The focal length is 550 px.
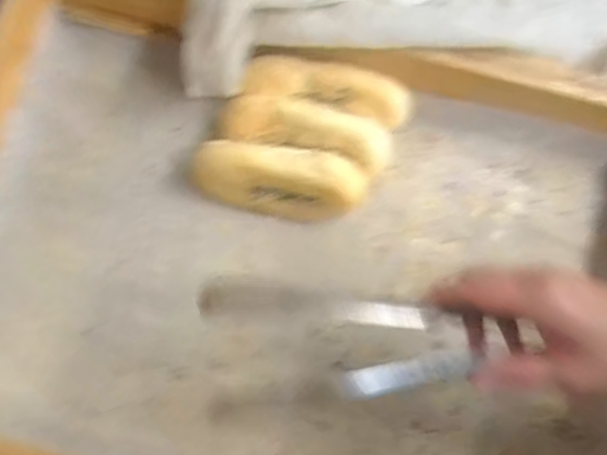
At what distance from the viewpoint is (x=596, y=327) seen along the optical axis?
12.08 inches

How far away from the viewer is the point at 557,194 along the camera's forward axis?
504 mm

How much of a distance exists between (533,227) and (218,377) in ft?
1.022

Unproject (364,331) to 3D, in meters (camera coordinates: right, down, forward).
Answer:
(0.051, 0.088, 0.464)

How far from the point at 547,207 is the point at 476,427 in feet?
0.678

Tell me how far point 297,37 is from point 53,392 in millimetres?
361

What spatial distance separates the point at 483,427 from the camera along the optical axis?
455 millimetres

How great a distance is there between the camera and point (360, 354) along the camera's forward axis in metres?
0.465

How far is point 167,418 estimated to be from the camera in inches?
17.81

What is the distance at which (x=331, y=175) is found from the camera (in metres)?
0.449

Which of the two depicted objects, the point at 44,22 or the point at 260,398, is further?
the point at 44,22

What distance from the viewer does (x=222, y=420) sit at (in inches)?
17.94

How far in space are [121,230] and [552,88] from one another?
386 millimetres

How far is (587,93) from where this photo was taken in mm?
441

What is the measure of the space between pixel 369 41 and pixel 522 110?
0.483 ft

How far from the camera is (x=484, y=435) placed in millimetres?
455

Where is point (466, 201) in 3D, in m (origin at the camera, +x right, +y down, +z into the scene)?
(0.150, -0.024, 0.505)

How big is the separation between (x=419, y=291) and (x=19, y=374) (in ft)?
1.149

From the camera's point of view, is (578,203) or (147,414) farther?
(578,203)

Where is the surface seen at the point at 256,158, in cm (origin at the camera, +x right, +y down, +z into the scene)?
(-3.9, -5.8, 45.6)
